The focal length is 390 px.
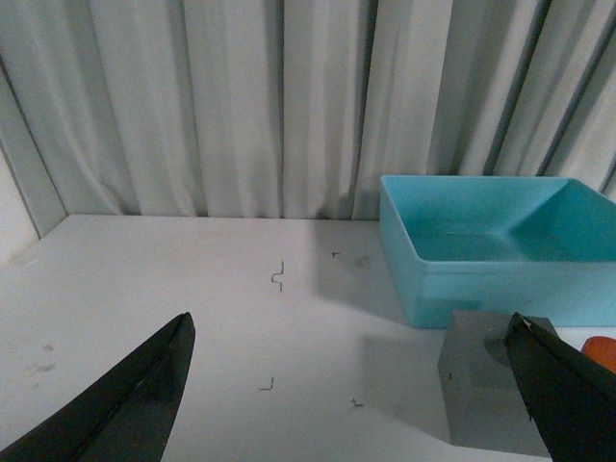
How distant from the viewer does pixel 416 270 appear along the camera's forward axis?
0.417 m

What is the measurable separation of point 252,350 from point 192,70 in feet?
1.256

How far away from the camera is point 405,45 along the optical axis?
0.492 meters

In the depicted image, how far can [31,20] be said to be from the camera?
49.4cm

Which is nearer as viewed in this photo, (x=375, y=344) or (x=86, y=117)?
(x=375, y=344)

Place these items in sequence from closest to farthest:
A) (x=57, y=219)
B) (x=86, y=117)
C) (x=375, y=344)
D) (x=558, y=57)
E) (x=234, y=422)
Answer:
(x=234, y=422), (x=375, y=344), (x=558, y=57), (x=86, y=117), (x=57, y=219)

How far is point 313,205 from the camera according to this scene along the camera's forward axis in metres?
0.668

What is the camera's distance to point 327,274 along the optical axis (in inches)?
21.50

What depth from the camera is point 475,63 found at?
534 mm

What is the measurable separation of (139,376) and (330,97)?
1.748 ft

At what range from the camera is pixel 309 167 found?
2.018 ft

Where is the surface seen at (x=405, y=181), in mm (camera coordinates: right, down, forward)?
(153, -86, 598)

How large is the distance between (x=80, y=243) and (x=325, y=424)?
485mm

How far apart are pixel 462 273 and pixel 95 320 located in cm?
43.1

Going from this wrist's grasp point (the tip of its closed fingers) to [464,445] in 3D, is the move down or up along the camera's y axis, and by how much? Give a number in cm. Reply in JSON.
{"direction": "down", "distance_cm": 16.2}

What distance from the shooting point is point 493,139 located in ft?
1.958

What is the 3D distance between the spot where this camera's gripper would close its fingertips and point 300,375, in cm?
32.2

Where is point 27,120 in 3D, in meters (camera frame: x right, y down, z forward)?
(-0.423, -0.175, 0.574)

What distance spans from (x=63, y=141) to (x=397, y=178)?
0.519 meters

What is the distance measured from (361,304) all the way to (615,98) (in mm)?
470

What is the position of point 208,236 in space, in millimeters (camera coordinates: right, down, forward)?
(-162, -1, 630)

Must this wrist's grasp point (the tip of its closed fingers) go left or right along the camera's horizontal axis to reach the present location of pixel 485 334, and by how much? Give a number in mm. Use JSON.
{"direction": "right", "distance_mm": 150}

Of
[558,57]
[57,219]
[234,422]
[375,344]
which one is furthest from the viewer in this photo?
[57,219]

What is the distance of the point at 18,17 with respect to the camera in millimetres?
490

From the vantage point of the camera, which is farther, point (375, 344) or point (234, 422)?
point (375, 344)

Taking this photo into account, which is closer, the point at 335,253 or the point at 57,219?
the point at 335,253

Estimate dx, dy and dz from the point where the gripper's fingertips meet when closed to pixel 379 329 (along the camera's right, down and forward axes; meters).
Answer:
(0.077, 0.089, 0.356)
